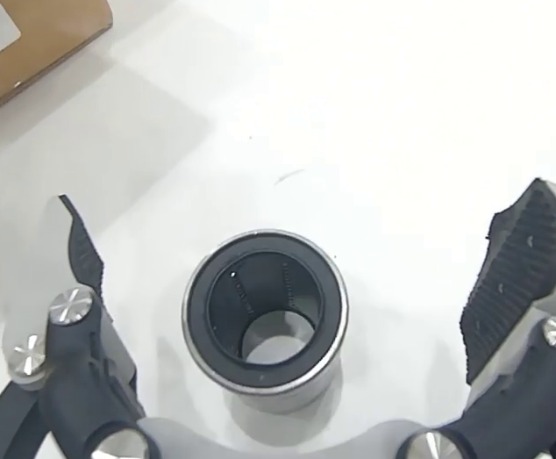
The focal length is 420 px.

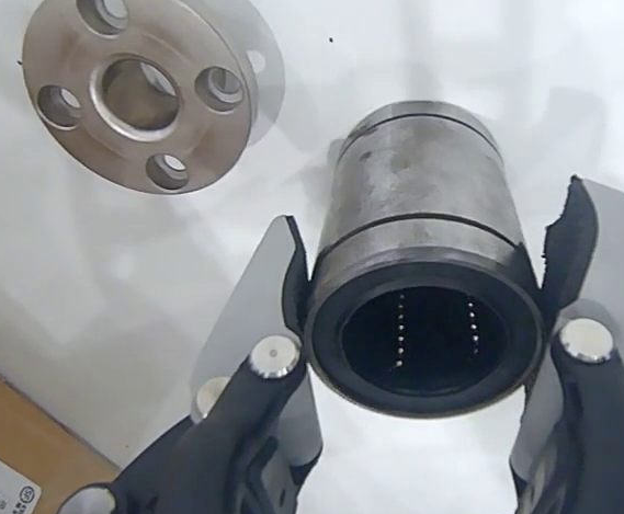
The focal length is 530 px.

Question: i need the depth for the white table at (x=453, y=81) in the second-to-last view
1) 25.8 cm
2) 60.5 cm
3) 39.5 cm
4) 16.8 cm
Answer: 1)

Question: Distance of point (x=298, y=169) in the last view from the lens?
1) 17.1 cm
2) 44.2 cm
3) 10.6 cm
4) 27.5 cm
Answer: 1)

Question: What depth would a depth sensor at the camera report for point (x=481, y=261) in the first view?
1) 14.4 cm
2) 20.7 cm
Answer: 2)

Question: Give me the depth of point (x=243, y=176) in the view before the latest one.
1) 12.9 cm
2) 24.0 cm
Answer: 2)

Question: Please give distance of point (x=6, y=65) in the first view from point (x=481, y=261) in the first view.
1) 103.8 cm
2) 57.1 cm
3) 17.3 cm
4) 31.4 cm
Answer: 4)

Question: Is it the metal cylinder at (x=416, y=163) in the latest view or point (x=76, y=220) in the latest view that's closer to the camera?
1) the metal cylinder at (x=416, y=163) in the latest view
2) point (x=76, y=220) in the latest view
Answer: 1)

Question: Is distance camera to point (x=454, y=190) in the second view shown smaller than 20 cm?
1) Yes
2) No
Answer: 1)

